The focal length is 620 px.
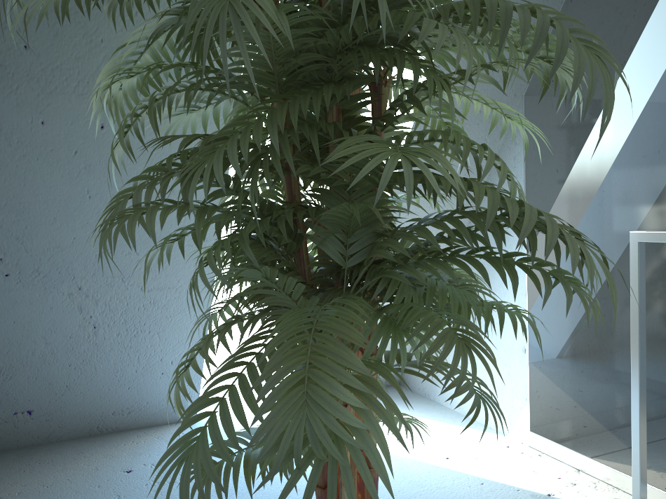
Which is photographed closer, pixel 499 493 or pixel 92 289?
pixel 499 493

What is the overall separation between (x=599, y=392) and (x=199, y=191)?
1.52 m

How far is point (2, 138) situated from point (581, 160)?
183 centimetres

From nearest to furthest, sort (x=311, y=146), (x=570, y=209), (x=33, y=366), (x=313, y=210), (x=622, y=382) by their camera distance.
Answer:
1. (x=313, y=210)
2. (x=311, y=146)
3. (x=622, y=382)
4. (x=570, y=209)
5. (x=33, y=366)

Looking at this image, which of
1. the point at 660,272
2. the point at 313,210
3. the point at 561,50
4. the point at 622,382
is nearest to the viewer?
the point at 561,50

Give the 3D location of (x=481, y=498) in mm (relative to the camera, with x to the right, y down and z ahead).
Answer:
(485, 812, 2028)

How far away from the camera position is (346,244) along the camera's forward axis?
1061 mm

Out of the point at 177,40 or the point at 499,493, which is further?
the point at 499,493

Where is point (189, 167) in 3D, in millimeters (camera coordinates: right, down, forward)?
(-212, -121, 917)

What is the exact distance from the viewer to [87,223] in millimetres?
2054

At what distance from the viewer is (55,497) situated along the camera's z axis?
2.15 metres

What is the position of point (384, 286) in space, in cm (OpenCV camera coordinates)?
(8, 6, 100)

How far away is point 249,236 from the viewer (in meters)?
1.09

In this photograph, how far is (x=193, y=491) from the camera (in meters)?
1.07

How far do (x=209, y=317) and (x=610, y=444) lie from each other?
1.53m

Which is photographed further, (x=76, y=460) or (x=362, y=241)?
(x=76, y=460)

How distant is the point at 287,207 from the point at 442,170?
43cm

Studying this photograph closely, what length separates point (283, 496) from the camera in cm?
68

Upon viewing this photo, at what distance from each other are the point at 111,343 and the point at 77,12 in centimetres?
129

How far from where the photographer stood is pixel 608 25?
1.99 meters

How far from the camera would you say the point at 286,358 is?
760 millimetres

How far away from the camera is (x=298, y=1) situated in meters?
1.18

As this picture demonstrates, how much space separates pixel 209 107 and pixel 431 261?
0.65 metres
